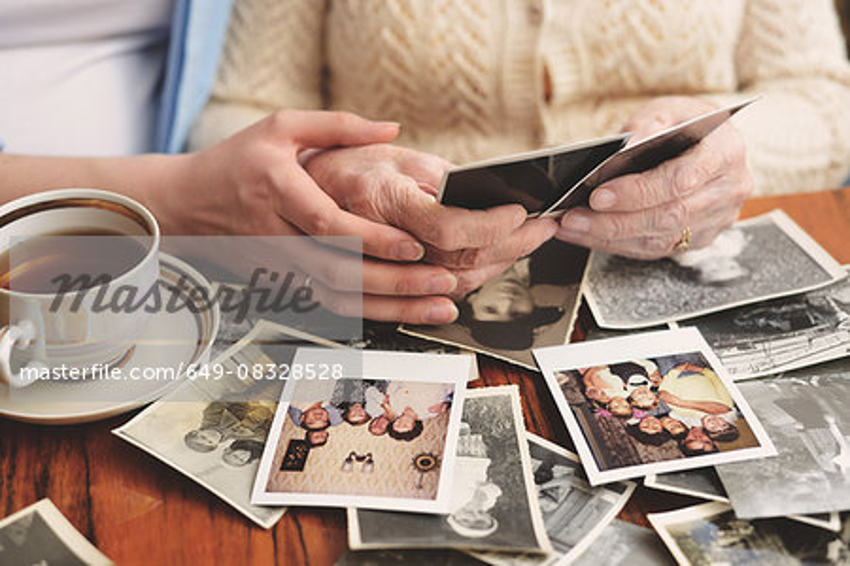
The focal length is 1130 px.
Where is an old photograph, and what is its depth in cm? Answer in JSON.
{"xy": [709, 274], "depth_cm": 56.2}
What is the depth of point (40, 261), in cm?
48.3
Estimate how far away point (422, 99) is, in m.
0.724
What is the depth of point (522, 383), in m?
0.501
